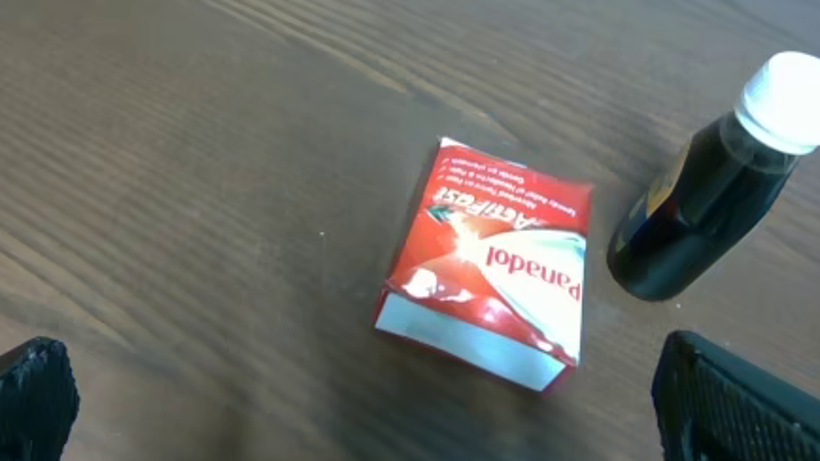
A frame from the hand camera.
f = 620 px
object width the red packet (mm):
66
the white cap camera distance (mm):
197
